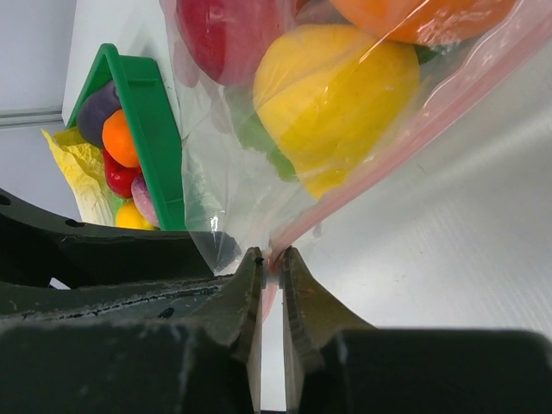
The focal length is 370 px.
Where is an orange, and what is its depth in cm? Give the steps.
Location: (117, 141)
Opposite edges: (110, 117), (126, 166)
Size in the image = √((126 - 110)² + (166 - 117)²) = 52 px
Real size ≈ 6.1 cm
Distance from the camera = focal length · real size / size in the image = 370 · 6.1 / 52 = 43.4 cm
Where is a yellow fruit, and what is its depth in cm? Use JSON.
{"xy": [336, 82], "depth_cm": 16.0}
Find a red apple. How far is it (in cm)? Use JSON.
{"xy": [120, 176], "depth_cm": 48.5}
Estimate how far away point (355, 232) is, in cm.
29.2
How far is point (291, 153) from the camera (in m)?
0.18
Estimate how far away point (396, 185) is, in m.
0.26
